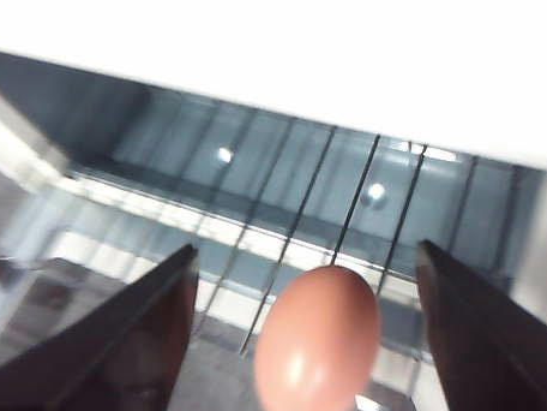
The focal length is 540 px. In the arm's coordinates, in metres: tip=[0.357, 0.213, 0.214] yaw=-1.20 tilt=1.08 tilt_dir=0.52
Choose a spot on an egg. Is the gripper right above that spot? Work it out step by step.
Egg: at (318, 337)
Going straight down, the gripper lands at: (337, 308)
Error right in the picture ≈ -0.004 m
Error up in the picture ≈ -0.007 m
Picture right, in the arm's axes = (cos(yaw), sin(yaw)) = (cos(-1.20), sin(-1.20)) = (0.362, -0.932)
Picture up, in the arm's axes = (-sin(yaw), cos(yaw)) = (0.932, 0.362)
Move = error right · picture right + error up · picture up = -0.004 · (0.362, -0.932) + (-0.007) · (0.932, 0.362) = (-0.008, 0.001) m
New position = tip + move = (0.357, 0.213) + (-0.008, 0.001) = (0.349, 0.214) m
Length of the move = √((-0.008)² + 0.001²) = 0.008 m
Lined up (within 0.02 m)? 0.008 < 0.02, so yes
